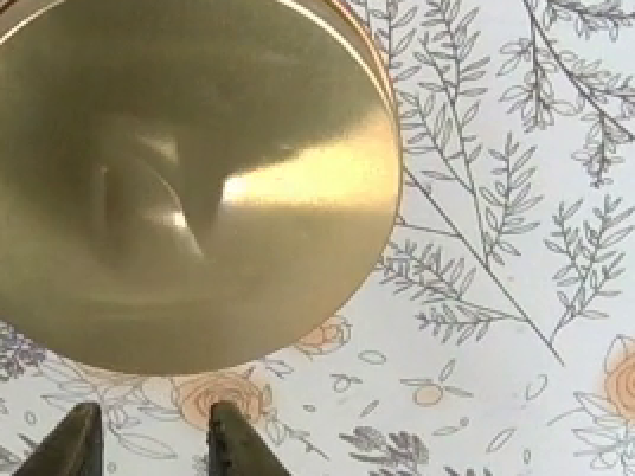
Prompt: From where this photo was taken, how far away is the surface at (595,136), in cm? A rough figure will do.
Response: Roughly 25 cm from the viewpoint.

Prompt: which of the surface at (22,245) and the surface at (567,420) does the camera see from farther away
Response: Farther: the surface at (567,420)

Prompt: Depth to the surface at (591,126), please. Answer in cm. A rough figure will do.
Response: About 25 cm.

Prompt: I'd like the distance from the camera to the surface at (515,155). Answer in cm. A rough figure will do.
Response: It's 25 cm away.

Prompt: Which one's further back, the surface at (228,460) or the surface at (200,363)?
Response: The surface at (200,363) is the more distant one.

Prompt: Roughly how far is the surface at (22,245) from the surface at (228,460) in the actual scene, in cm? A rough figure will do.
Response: That's roughly 7 cm.

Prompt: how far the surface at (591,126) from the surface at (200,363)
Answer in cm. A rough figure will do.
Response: Roughly 12 cm in a straight line.

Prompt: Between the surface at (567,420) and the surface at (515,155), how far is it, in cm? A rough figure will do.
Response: Around 11 cm.

